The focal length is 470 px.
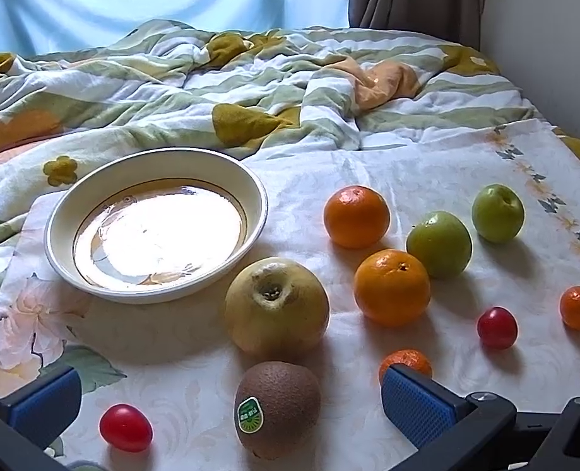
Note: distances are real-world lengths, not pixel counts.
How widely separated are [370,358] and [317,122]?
0.538 m

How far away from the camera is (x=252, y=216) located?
400 mm

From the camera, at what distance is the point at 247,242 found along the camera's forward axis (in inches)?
13.85

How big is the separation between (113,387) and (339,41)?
1175 mm

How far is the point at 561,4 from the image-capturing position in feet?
3.092

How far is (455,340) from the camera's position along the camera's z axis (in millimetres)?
326

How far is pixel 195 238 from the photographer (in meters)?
0.396

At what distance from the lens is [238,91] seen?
1013mm

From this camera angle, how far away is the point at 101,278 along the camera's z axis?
36.0 cm

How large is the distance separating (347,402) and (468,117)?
80.2 cm

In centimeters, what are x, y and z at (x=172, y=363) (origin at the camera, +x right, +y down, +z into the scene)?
(-8.0, 8.9, 31.1)

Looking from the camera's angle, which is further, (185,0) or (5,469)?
(185,0)

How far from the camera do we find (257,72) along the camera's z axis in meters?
1.080

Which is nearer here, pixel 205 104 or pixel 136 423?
pixel 136 423

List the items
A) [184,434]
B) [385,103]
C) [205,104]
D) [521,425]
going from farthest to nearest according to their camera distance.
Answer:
[385,103], [205,104], [184,434], [521,425]

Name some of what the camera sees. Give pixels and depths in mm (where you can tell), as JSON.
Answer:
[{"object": "mandarin", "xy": [408, 359]}, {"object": "tabletop", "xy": [357, 459], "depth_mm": 261}, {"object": "kiwi", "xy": [278, 410], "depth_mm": 248}]

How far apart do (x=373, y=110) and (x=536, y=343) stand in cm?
72.6

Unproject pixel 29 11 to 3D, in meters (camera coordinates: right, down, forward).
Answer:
(-0.853, -0.783, 1.286)
